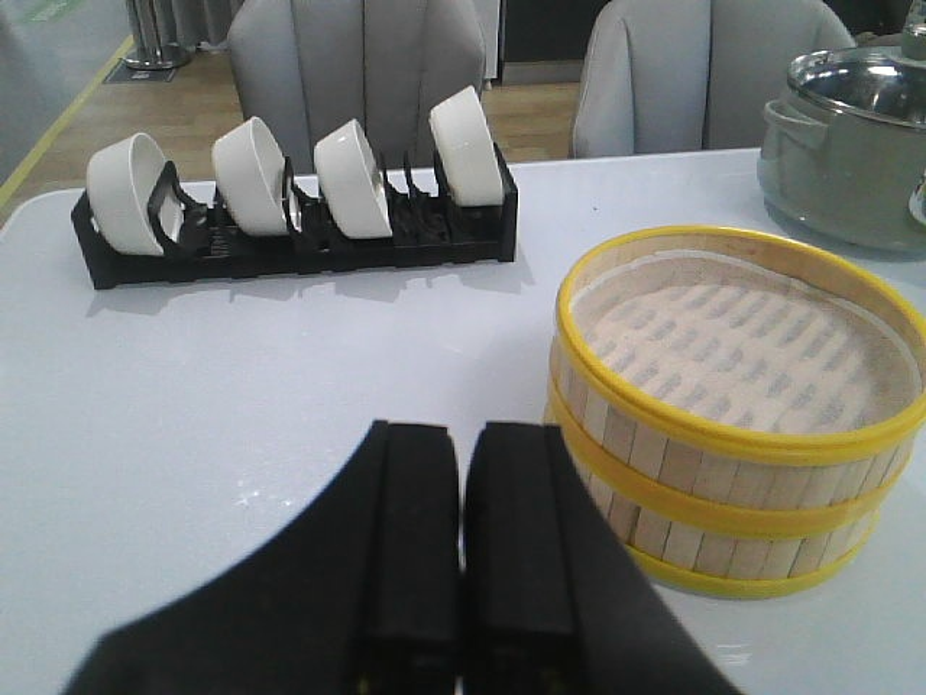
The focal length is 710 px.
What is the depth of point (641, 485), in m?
0.40
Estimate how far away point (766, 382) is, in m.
0.43
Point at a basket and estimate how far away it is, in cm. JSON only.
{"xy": [738, 404], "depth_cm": 41.5}
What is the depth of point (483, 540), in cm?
8.6
